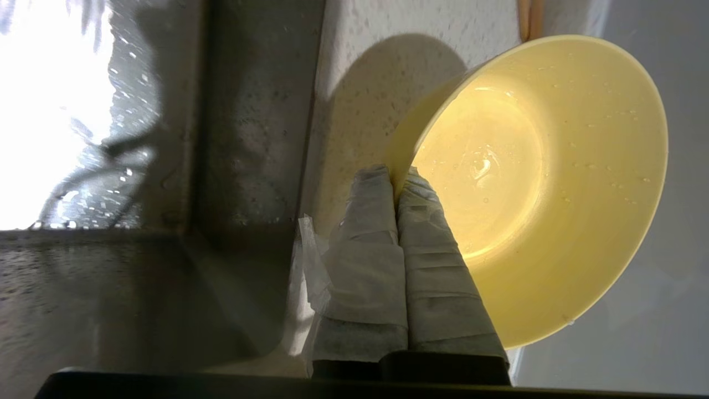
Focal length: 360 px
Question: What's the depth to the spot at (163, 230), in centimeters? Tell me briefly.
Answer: The z-distance from the camera to the spot at (163, 230) is 35.8 centimeters.

